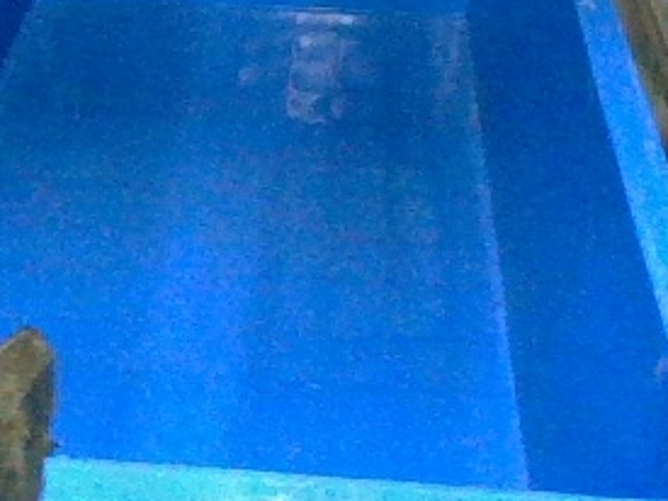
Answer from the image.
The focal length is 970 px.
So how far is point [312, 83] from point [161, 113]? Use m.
I'd say 0.102 metres.

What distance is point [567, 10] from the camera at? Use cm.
43.6 centimetres.

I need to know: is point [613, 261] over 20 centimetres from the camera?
yes

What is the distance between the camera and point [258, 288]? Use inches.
Its depth is about 20.1 inches.

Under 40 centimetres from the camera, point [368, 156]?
no

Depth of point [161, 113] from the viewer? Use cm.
I'd estimate 60.8 centimetres.

